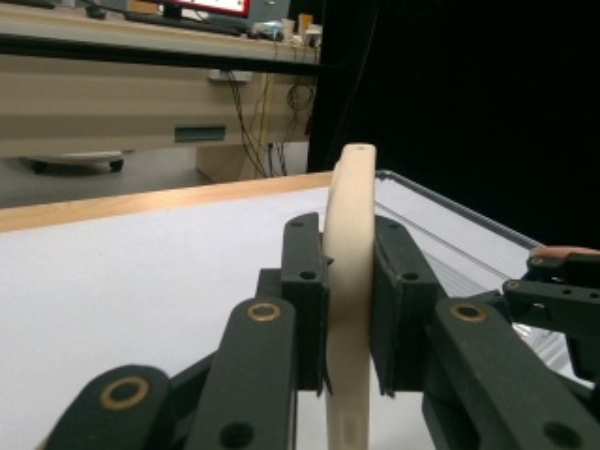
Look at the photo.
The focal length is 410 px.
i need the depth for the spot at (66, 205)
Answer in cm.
About 49.8 cm.

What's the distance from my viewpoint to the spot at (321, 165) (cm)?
About 165.2 cm.

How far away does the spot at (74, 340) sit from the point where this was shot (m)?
About 0.288 m.

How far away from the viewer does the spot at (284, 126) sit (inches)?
About 70.6 in.

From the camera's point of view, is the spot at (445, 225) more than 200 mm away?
Yes.

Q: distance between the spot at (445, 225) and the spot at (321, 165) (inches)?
About 43.6 in.

